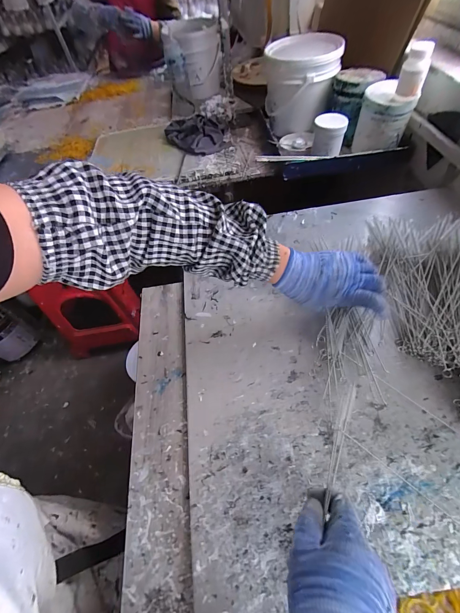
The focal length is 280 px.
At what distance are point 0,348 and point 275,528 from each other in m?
1.361

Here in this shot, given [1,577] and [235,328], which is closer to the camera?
[1,577]

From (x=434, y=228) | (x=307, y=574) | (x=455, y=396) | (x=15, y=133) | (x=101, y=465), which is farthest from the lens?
(x=15, y=133)

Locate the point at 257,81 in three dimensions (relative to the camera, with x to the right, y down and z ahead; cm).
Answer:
(10.3, -85.1, 104.9)

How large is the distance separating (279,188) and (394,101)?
0.311 meters

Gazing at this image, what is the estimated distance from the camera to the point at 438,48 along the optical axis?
65.3 cm

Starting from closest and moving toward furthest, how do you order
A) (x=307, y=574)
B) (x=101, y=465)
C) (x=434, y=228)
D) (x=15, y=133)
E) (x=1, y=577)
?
(x=1, y=577)
(x=307, y=574)
(x=434, y=228)
(x=101, y=465)
(x=15, y=133)

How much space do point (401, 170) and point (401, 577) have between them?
2.742ft

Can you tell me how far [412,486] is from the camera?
0.314 m

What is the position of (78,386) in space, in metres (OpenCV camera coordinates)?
(-0.653, 0.347, 1.200)

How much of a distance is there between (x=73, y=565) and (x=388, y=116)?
3.238ft

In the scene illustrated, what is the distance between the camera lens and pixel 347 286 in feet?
1.240

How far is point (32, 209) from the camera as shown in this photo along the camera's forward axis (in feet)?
0.759

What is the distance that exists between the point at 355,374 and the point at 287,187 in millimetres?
595

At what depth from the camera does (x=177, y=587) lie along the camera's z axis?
29.4 centimetres

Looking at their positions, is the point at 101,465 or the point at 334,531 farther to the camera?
the point at 101,465

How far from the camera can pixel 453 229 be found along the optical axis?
451 millimetres

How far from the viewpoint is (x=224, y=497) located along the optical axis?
0.325 m

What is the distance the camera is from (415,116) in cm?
67.5

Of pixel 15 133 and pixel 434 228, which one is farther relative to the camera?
pixel 15 133

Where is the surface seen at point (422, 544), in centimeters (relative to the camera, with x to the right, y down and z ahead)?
(19.8, 24.5, 28.6)

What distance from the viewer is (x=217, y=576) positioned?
28.7 cm

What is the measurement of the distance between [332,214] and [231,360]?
1.300 ft
